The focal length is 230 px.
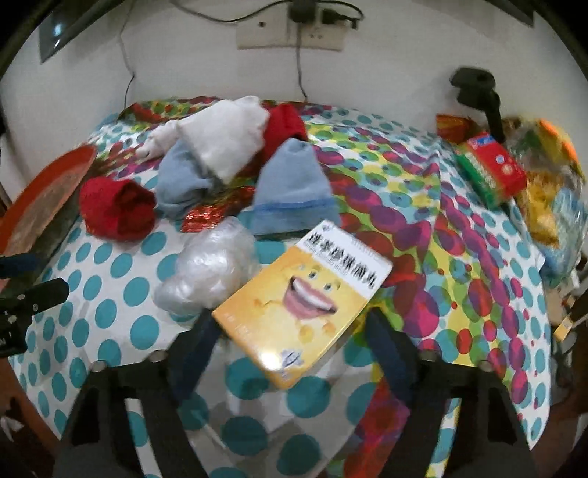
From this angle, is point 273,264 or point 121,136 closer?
point 273,264

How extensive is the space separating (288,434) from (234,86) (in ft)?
1.515

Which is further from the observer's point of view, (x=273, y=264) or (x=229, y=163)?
(x=229, y=163)

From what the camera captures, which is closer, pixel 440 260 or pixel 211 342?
pixel 211 342

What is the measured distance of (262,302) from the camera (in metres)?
0.103

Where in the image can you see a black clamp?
[477,96]

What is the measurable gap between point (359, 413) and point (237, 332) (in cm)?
7.3

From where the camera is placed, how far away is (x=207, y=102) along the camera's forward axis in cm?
33.4

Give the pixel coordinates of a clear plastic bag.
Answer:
(209, 272)

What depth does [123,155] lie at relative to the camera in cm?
25.8

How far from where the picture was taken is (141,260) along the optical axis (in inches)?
5.90

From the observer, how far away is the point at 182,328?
122mm

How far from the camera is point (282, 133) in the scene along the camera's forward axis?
6.40 inches

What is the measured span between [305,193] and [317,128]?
17.9 centimetres

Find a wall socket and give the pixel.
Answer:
[290, 29]

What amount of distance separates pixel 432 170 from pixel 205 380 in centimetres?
28.1

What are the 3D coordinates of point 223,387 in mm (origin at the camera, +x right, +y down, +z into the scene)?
(-38, 75, 103)

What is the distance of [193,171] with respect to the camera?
0.514 ft

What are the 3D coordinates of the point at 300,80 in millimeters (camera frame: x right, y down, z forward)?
(12, -282, 299)

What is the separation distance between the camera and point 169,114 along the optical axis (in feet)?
1.113
